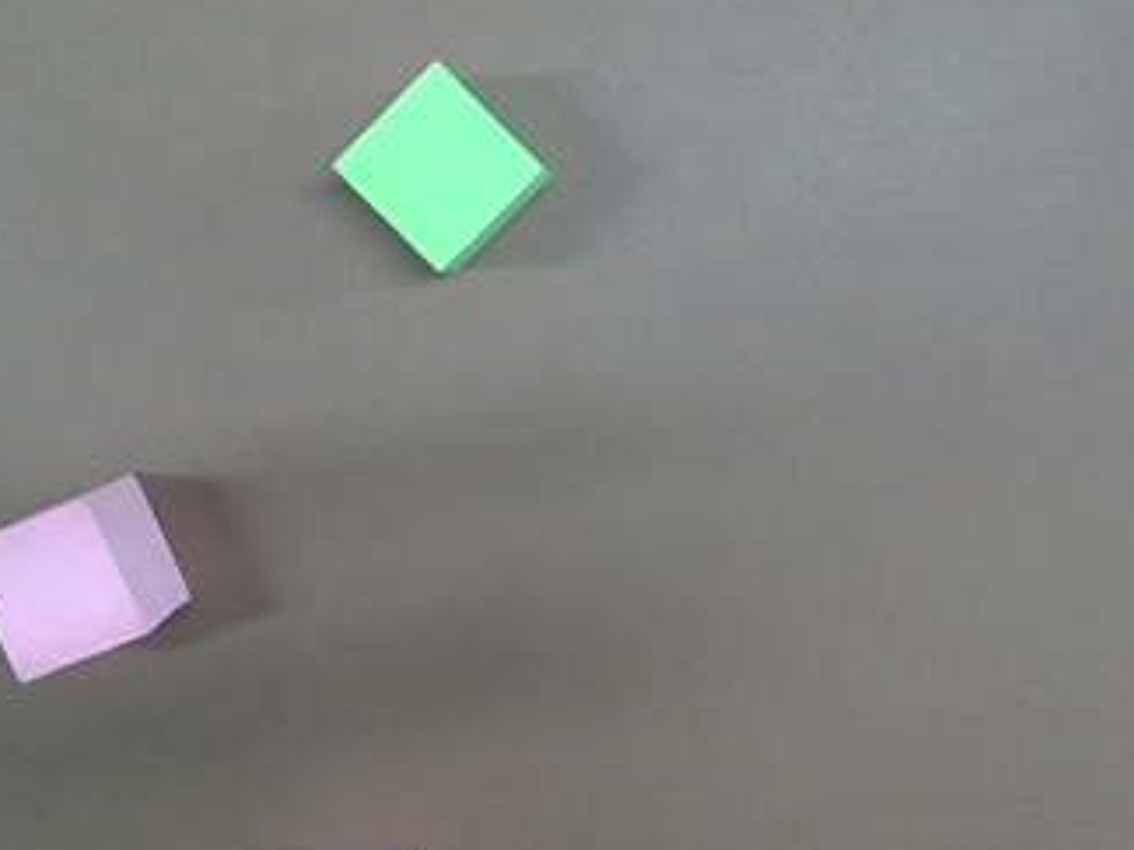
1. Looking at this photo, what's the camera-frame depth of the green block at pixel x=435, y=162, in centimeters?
54.4 cm
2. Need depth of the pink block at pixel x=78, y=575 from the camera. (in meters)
0.555 m
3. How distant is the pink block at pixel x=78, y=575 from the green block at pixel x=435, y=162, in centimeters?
22.4 cm
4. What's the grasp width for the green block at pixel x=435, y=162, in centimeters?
6.6 cm
